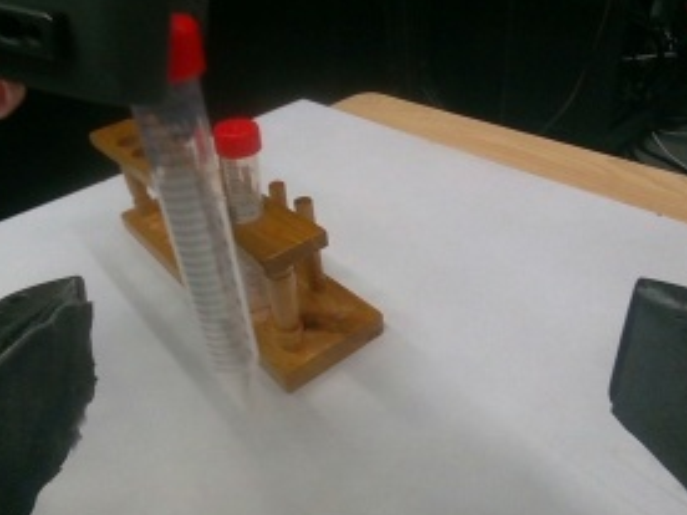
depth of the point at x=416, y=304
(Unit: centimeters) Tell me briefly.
Looks like 32.6 cm.
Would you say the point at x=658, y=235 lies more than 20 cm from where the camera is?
yes
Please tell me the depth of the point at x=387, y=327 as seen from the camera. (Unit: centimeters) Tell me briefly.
31.3 cm, roughly.
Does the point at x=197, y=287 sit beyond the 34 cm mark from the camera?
no
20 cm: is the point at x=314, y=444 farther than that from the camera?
yes
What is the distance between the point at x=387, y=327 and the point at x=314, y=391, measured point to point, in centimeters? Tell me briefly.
Around 6.0 cm, point to point.
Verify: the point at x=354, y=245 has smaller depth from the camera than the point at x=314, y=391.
no
